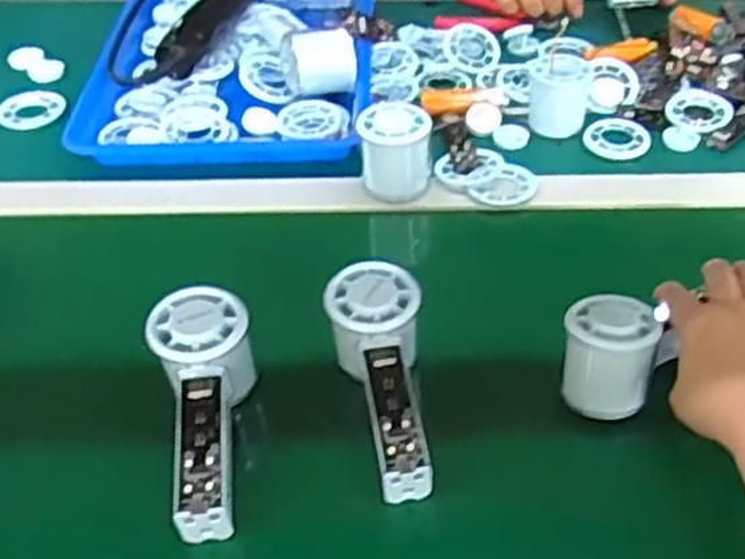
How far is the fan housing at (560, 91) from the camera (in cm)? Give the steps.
Edge pixels: (558, 54), (558, 139)
True span ≈ 7.7 cm
Span in the image = 139 - 54 = 85 px
Focal length ≈ 820 px
Depth = focal length * true span / span in the image = 820 * 7.7 / 85 = 74.3 cm
